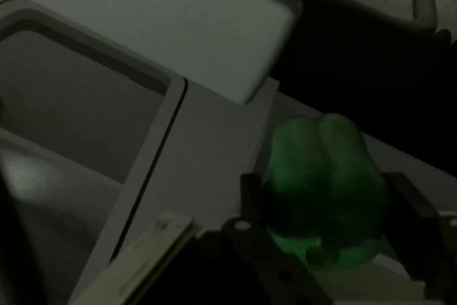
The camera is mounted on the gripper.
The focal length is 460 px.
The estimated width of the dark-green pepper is 4.3 centimetres.
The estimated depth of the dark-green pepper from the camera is 15.9 centimetres.
